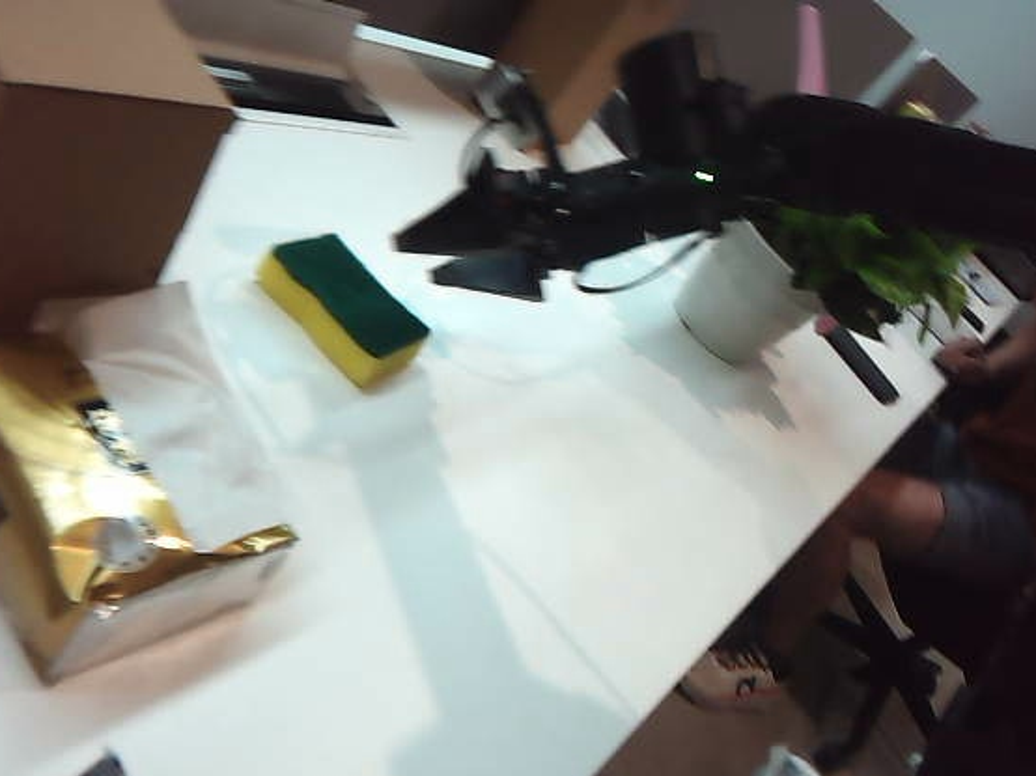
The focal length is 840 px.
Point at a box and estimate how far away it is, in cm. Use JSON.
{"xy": [73, 120], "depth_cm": 30.0}
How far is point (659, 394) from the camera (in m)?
0.824
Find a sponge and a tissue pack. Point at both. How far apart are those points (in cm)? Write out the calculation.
Sponge: pixel (314, 278), depth ≈ 55.5 cm
Tissue pack: pixel (90, 560), depth ≈ 31.6 cm
Offset across the image ≈ 15.5 cm
Depth offset = 55.5 - 31.6 = 23.9 cm
Distance = √(offset across the image² + depth offset²) = √(15.5² + 23.9²) = 28.5 cm
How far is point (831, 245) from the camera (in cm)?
81.2
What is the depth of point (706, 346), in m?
0.966
